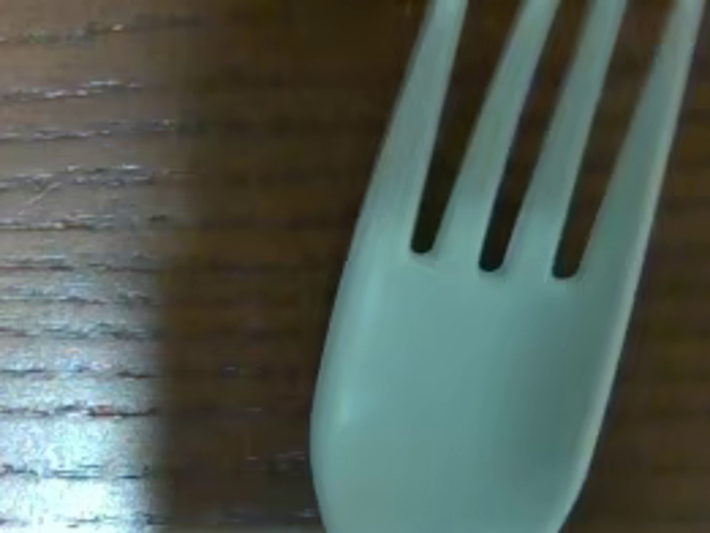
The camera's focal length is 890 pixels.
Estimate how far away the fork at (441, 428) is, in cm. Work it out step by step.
Actual size ≈ 2.7 cm
Edges: (315, 397), (587, 464)
Size in pixels = √((587 - 315)² + (464 - 397)²) = 280 px
Distance = focal length · actual size / size in pixels = 890 · 2.7 / 280 = 8.6 cm
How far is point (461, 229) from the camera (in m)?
0.079
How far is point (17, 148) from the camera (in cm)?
8.2
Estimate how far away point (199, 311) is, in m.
0.086
